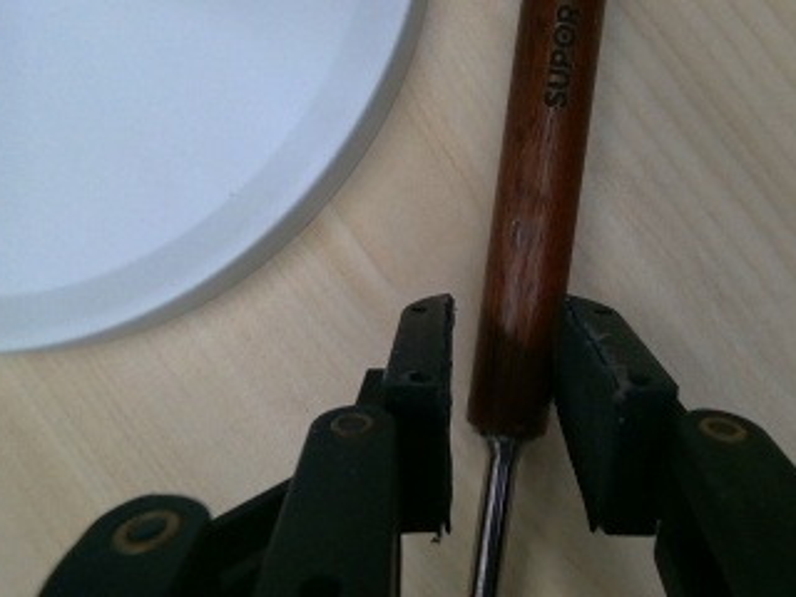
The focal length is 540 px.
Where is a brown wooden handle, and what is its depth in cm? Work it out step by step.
Pixel: (528, 317)
Opposite edges: (496, 211), (572, 221)
Span in the image = √((572 − 496)² + (221 − 211)²) = 77 px
True span ≈ 1.3 cm
Depth = focal length × true span ÷ span in the image = 540 × 1.3 ÷ 77 = 9.1 cm
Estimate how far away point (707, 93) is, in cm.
12.7
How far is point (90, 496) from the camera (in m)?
0.132
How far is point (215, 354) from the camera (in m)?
0.131
